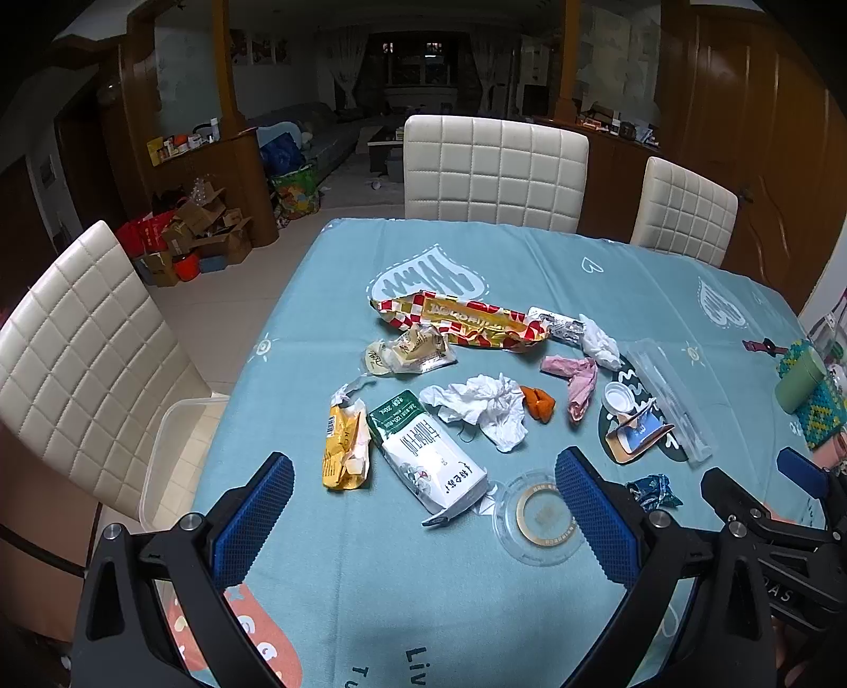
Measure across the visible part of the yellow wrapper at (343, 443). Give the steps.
Physical size ≈ 3.7 cm
Opposite edges: (325, 443), (368, 445)
Apparent size = √((368 − 325)² + (445 − 443)²) = 43 px
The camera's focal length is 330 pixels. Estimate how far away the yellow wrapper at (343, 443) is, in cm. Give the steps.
Distance = focal length × physical size ÷ apparent size = 330 × 3.7 ÷ 43 = 28.4 cm
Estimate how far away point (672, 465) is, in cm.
26.2
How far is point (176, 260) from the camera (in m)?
1.738
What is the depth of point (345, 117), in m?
4.214
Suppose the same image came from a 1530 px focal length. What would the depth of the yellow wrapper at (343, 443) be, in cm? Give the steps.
Distance = focal length × physical size ÷ apparent size = 1530 × 3.7 ÷ 43 = 131.7 cm
